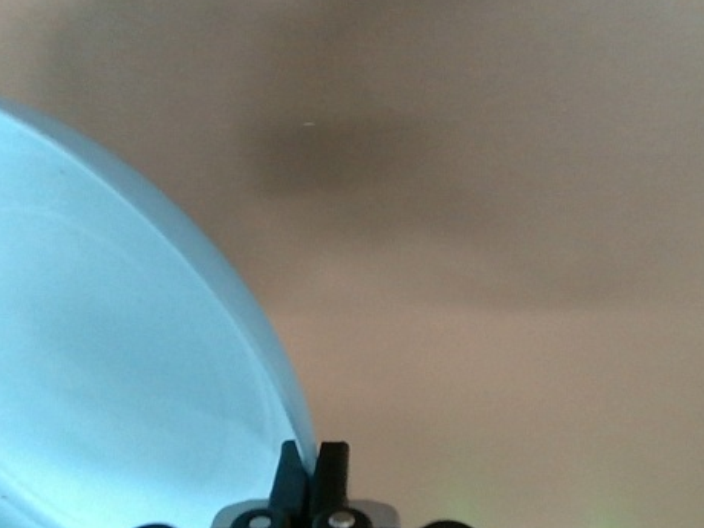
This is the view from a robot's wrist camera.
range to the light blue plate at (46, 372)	19 centimeters.
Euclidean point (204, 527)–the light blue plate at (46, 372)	7 centimeters.
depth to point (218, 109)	31 centimeters.
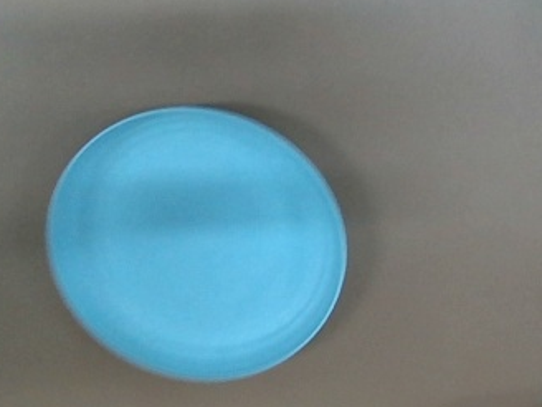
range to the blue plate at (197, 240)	45 centimeters.
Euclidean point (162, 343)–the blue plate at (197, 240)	9 centimeters.
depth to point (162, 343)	47 centimeters.
